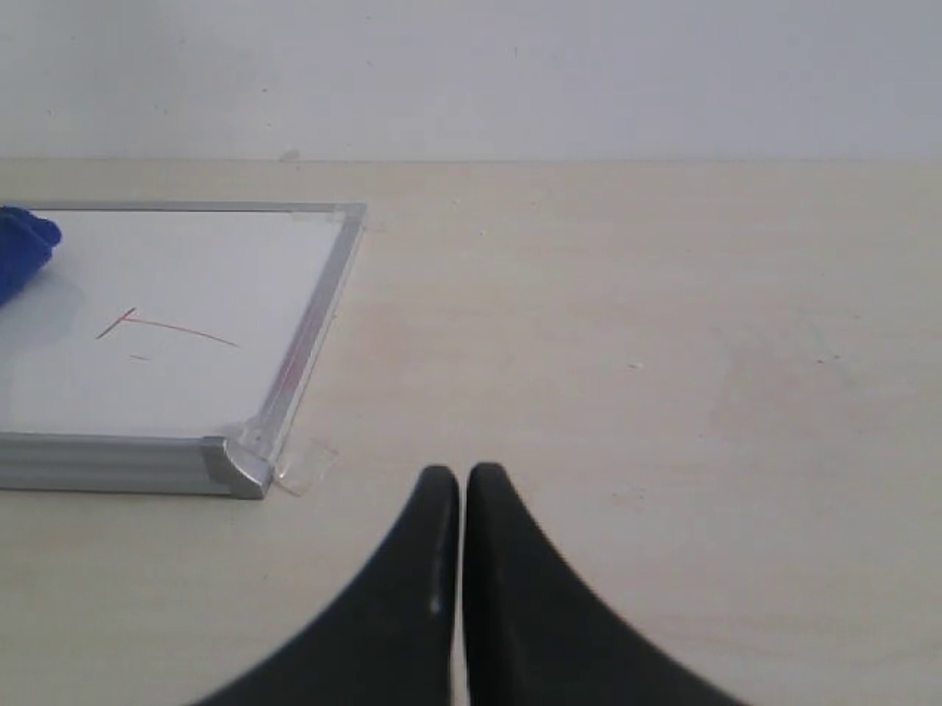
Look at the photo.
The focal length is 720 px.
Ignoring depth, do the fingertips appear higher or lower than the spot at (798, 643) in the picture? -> The fingertips are higher in the picture.
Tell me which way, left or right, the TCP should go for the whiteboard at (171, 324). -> Hmm, left.
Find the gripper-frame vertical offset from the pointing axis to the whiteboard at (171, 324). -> Shift 8.2 cm down.
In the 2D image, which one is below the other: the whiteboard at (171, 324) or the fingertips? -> In the 2D image, the fingertips are below the whiteboard at (171, 324).
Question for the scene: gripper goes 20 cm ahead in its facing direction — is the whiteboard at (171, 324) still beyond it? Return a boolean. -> True
